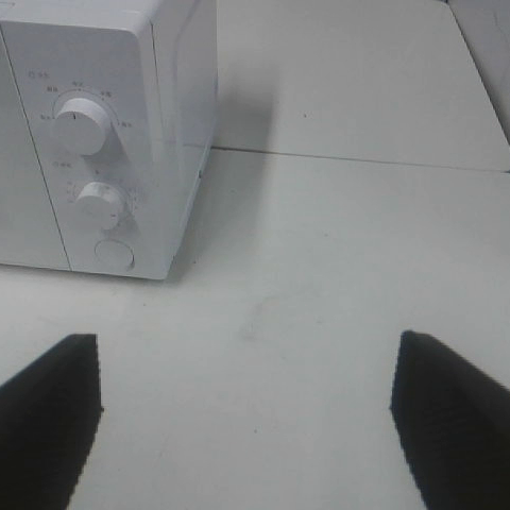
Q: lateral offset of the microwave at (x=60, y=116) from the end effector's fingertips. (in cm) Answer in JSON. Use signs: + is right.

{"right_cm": -12.1}

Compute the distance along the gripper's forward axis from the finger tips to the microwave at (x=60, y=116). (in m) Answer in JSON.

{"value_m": 0.269}

